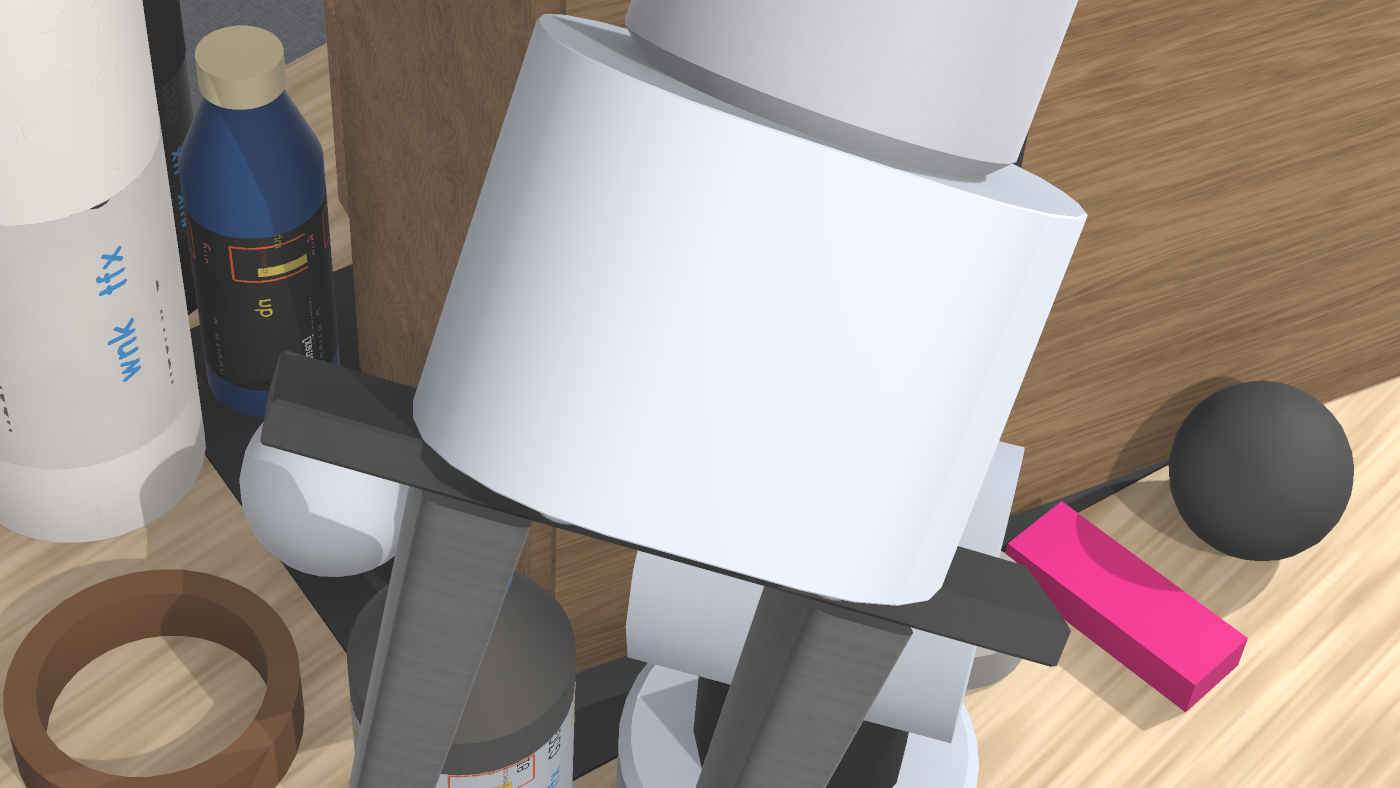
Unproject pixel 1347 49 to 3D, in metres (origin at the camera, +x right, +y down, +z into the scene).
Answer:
(0.216, -0.115, 0.770)

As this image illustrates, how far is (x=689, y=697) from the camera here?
0.765 meters

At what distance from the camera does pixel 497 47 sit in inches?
25.10

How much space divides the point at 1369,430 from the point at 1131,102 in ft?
0.816

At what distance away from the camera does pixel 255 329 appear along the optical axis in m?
0.854

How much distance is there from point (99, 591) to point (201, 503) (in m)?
0.071

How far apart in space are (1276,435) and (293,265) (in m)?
0.358

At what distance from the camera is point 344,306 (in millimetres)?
933

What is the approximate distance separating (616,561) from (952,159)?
1.721ft

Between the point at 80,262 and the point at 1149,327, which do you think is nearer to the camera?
the point at 80,262

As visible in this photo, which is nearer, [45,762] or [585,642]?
[45,762]

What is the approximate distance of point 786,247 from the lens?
0.258 metres

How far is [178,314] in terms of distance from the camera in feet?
2.658

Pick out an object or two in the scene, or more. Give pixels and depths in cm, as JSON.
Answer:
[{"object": "block", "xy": [1128, 607], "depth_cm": 82.9}, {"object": "bottle", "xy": [255, 219], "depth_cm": 81.5}]

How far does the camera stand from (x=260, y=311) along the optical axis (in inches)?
33.36

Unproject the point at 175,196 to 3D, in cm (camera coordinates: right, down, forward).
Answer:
(-20.0, -7.5, 88.3)

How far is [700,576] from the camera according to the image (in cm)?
65.1

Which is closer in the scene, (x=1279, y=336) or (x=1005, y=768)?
(x=1005, y=768)
